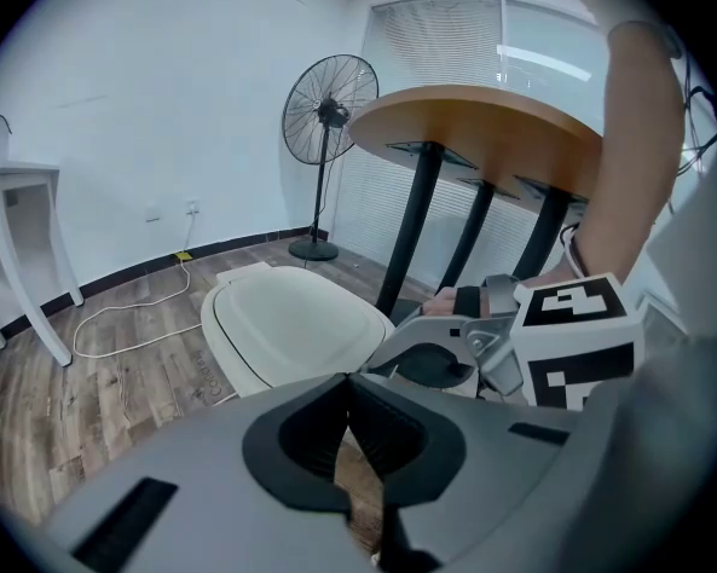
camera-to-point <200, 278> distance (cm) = 85
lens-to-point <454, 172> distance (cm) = 60
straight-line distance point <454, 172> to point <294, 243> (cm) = 125
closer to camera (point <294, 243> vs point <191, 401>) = point <191, 401>
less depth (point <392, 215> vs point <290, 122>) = point <290, 122>
